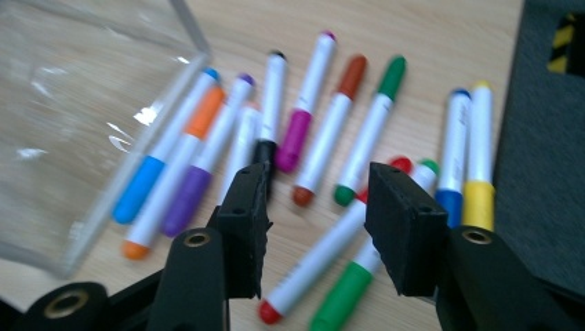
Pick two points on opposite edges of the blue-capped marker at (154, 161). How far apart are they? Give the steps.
Real size ≈ 13.2 cm
Edges: (118, 221), (212, 69)
Size in the image = √((212 − 118)² + (221 − 69)²) = 179 px
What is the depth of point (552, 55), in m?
1.102
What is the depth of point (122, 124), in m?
0.236
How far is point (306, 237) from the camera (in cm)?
19.5
